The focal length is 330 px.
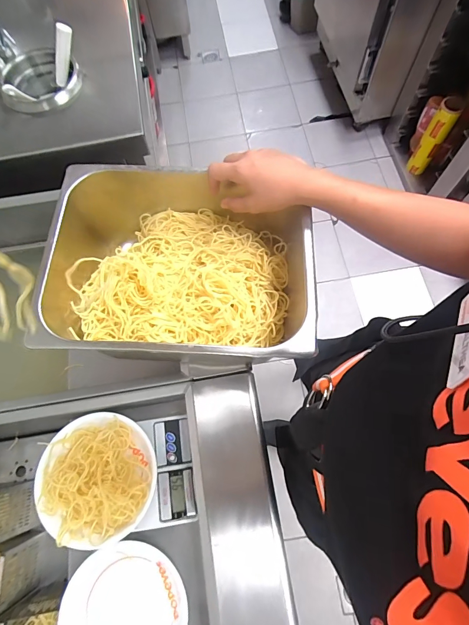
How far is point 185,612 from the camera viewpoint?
0.458m

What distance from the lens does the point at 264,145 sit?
5.481ft

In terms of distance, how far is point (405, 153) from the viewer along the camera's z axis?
154.4 cm

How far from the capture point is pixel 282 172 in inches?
15.52

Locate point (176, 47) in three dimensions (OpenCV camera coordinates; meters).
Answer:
(-0.298, -1.364, 1.704)

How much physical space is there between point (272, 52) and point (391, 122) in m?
0.751

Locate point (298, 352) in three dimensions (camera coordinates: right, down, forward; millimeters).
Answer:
(70, 44, 363)

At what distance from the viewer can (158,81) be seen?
166.7 cm

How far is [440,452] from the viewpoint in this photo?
0.572ft

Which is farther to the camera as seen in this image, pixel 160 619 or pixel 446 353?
pixel 160 619

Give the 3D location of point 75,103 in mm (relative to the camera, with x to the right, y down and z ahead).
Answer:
(-331, -434, 689)

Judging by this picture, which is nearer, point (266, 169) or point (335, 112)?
point (266, 169)

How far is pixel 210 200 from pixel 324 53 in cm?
178.8

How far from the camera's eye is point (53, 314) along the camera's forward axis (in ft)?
1.347

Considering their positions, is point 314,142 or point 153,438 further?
point 314,142

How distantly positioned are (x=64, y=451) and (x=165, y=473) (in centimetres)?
15.5

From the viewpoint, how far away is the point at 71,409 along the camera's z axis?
0.493 meters

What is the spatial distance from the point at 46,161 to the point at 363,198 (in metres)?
0.538

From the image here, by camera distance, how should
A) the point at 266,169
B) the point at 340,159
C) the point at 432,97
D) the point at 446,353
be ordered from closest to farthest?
the point at 446,353 → the point at 266,169 → the point at 432,97 → the point at 340,159

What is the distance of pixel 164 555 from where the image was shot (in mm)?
484

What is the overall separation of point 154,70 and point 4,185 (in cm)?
142.9

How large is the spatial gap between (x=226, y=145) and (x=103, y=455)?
62.60 inches

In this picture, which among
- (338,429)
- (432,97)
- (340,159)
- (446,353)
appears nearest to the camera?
(446,353)
